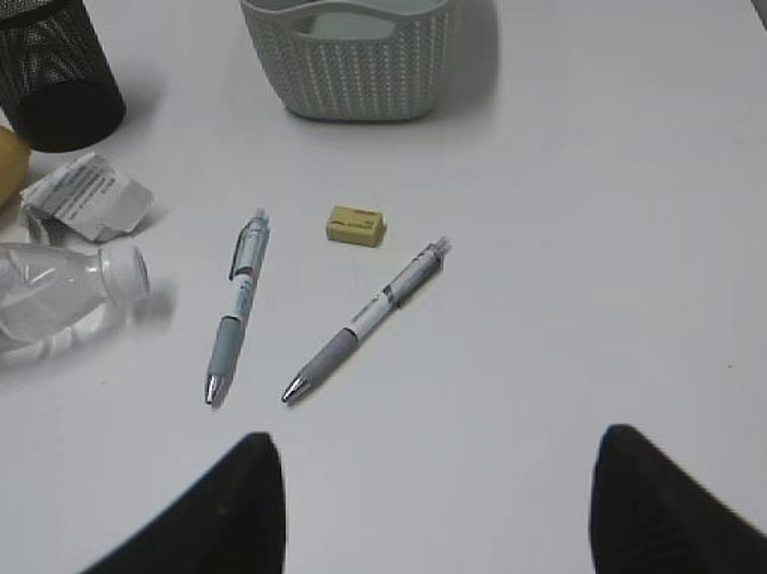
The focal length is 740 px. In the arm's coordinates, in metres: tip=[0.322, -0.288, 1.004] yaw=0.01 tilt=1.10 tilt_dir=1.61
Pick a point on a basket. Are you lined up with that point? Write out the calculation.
Basket: pixel (340, 60)
Where the gripper would land, going straight down: below the picture
Error right in the picture ≈ -0.066 m
Error up in the picture ≈ 0.392 m
Picture right, in the arm's axes = (cos(yaw), sin(yaw)) = (cos(0.01), sin(0.01)) = (1.000, 0.010)
Picture up, in the arm's axes = (-sin(yaw), cos(yaw)) = (-0.010, 1.000)
Move = error right × picture right + error up × picture up = -0.066 × (1.000, 0.010) + 0.392 × (-0.010, 1.000) = (-0.070, 0.391) m
New position = tip + move = (0.322, -0.288) + (-0.070, 0.391) = (0.252, 0.103) m
Length of the move = √((-0.070)² + 0.391²) = 0.397 m
Lined up (within 0.02 m)? 0.397 ≥ 0.02, so no
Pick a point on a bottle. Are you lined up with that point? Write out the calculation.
Bottle: pixel (29, 292)
Where the gripper would land, going straight down: below the picture
Error right in the picture ≈ -0.219 m
Error up in the picture ≈ 0.207 m
Picture right, in the arm's axes = (cos(yaw), sin(yaw)) = (cos(0.01), sin(0.01)) = (1.000, 0.010)
Picture up, in the arm's axes = (-sin(yaw), cos(yaw)) = (-0.010, 1.000)
Move = error right × picture right + error up × picture up = -0.219 × (1.000, 0.010) + 0.207 × (-0.010, 1.000) = (-0.221, 0.205) m
New position = tip + move = (0.322, -0.288) + (-0.221, 0.205) = (0.101, -0.083) m
Length of the move = √((-0.221)² + 0.205²) = 0.301 m
Lined up (within 0.02 m)? 0.301 ≥ 0.02, so no
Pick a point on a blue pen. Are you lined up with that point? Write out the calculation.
Blue pen: pixel (253, 239)
Where the gripper would land, going straight down: below the picture
Error right in the picture ≈ -0.120 m
Error up in the picture ≈ 0.277 m
Picture right, in the arm's axes = (cos(yaw), sin(yaw)) = (cos(0.01), sin(0.01)) = (1.000, 0.010)
Picture up, in the arm's axes = (-sin(yaw), cos(yaw)) = (-0.010, 1.000)
Move = error right × picture right + error up × picture up = -0.120 × (1.000, 0.010) + 0.277 × (-0.010, 1.000) = (-0.123, 0.276) m
New position = tip + move = (0.322, -0.288) + (-0.123, 0.276) = (0.199, -0.012) m
Length of the move = √((-0.123)² + 0.276²) = 0.302 m
Lined up (within 0.02 m)? 0.302 ≥ 0.02, so no
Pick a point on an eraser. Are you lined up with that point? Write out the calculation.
Eraser: pixel (357, 226)
Where the gripper would land, going straight down: below the picture
Error right in the picture ≈ -0.055 m
Error up in the picture ≈ 0.285 m
Picture right, in the arm's axes = (cos(yaw), sin(yaw)) = (cos(0.01), sin(0.01)) = (1.000, 0.010)
Picture up, in the arm's axes = (-sin(yaw), cos(yaw)) = (-0.010, 1.000)
Move = error right × picture right + error up × picture up = -0.055 × (1.000, 0.010) + 0.285 × (-0.010, 1.000) = (-0.058, 0.284) m
New position = tip + move = (0.322, -0.288) + (-0.058, 0.284) = (0.264, -0.004) m
Length of the move = √((-0.058)² + 0.284²) = 0.290 m
Lined up (within 0.02 m)? 0.290 ≥ 0.02, so no
